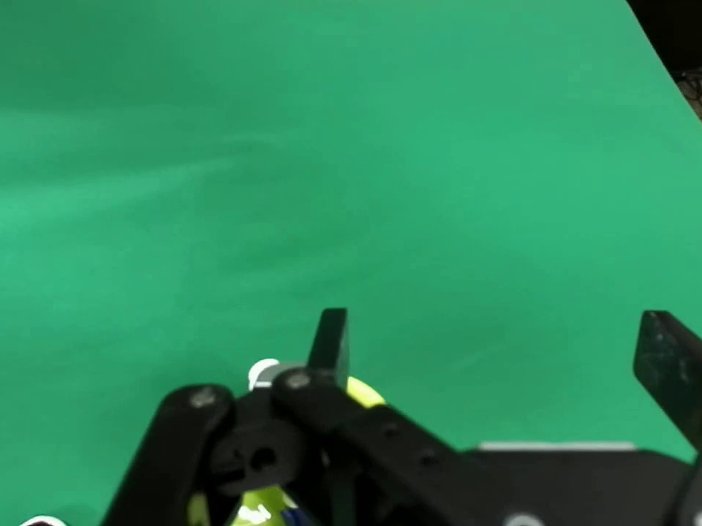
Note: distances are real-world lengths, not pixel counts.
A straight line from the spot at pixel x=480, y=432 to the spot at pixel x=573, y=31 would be 49.8 cm long.
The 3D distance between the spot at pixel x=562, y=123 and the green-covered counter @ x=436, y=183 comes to 20.2 cm.
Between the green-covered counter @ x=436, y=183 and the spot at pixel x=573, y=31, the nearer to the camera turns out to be the green-covered counter @ x=436, y=183.
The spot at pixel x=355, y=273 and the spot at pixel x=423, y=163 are 12.6 cm apart.
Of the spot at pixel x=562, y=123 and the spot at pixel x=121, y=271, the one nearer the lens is the spot at pixel x=121, y=271.
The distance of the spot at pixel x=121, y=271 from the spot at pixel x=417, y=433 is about 26.5 cm.
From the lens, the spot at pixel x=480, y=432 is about 37.0 cm away.
